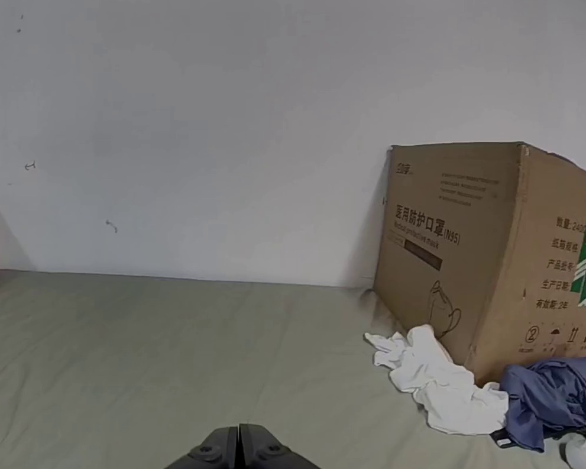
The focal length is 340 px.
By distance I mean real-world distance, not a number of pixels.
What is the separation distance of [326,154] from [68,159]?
2.815ft

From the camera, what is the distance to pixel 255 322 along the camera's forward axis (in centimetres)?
80.3

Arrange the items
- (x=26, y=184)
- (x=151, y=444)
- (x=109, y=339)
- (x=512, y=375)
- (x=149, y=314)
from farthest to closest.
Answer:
(x=26, y=184), (x=149, y=314), (x=109, y=339), (x=512, y=375), (x=151, y=444)

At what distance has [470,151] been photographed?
2.122 feet

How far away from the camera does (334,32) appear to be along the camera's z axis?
98.0 cm

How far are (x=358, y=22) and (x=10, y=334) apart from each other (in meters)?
1.335

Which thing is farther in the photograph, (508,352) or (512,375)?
(508,352)

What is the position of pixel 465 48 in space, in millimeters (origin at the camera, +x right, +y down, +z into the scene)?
(636, -686, 1025)

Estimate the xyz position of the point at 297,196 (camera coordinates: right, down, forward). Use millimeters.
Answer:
(15, -124, 1081)

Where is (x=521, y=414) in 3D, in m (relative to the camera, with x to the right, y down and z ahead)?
(0.429, 0.301, 0.464)

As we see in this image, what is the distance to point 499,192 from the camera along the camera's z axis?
553 mm

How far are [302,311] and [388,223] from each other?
420 mm

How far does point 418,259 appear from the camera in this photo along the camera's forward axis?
0.856 m

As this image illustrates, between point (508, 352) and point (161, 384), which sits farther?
point (508, 352)

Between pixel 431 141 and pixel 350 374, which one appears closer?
pixel 350 374

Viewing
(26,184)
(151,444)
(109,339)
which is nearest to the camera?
(151,444)

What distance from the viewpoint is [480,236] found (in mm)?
607

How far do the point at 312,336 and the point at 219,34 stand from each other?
36.85 inches

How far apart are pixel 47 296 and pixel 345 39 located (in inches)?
47.86

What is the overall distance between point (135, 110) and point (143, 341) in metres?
0.732

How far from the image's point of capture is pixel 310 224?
1106mm

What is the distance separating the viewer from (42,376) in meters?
0.457

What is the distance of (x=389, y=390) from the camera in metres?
0.577
